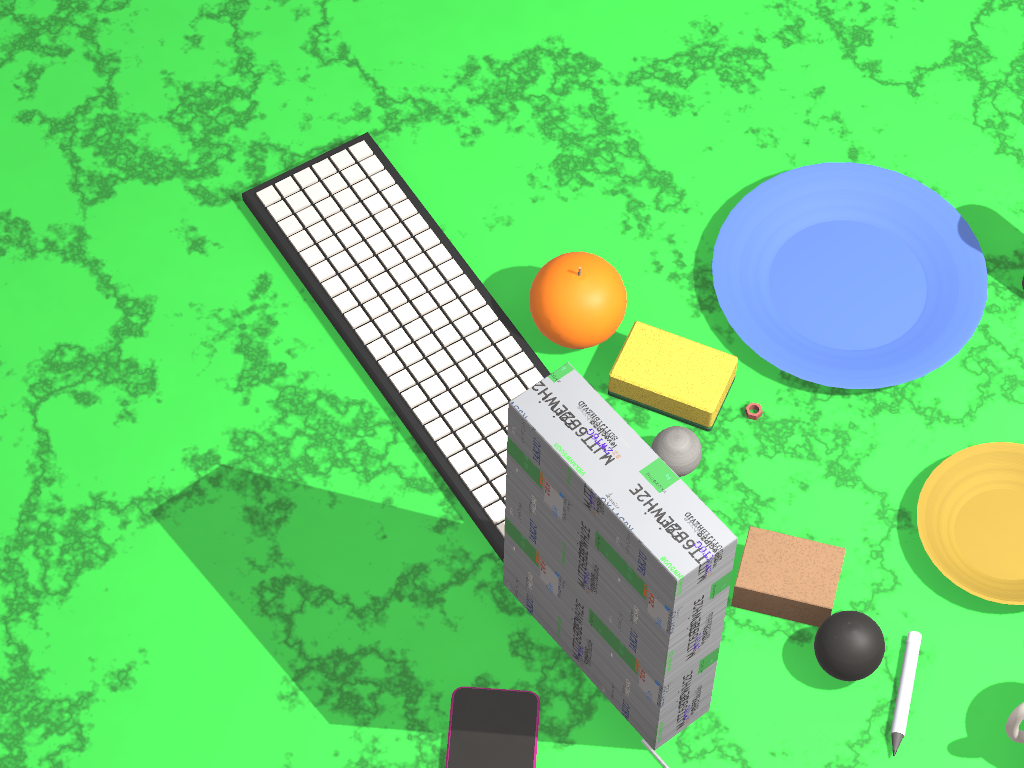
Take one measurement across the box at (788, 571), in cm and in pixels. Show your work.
True span ≈ 6.7 cm
Edges: (778, 617), (797, 537)
Span in pixels = √((797 − 778)² + (617 − 537)²) = 82 px
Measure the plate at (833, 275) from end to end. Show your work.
True span ≈ 23.9 cm
Edges: (713, 275), (987, 275)
Span in pixels = 987 − 713 = 274 px
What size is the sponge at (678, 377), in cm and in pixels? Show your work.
True span ≈ 9.9 cm
Edges: (618, 355), (726, 395)
Span in pixels = √((726 − 618)² + (395 − 355)²) = 115 px
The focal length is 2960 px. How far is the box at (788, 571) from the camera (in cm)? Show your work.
Depth = focal length × true span ÷ span in pixels = 2960 × 6.7 ÷ 82 = 241.9 cm
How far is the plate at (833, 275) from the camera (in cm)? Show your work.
Depth = focal length × true span ÷ span in pixels = 2960 × 23.9 ÷ 274 = 258.2 cm
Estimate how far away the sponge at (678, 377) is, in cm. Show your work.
Depth = focal length × true span ÷ span in pixels = 2960 × 9.9 ÷ 115 = 254.8 cm
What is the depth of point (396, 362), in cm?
252.2
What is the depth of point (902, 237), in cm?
261.6
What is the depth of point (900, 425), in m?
2.52
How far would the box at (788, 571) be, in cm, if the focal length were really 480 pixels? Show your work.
Depth = focal length × true span ÷ span in pixels = 480 × 6.7 ÷ 82 = 39.2 cm
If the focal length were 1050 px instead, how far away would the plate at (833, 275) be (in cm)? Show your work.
Depth = focal length × true span ÷ span in pixels = 1050 × 23.9 ÷ 274 = 91.6 cm
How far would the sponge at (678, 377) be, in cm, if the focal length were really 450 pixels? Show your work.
Depth = focal length × true span ÷ span in pixels = 450 × 9.9 ÷ 115 = 38.7 cm
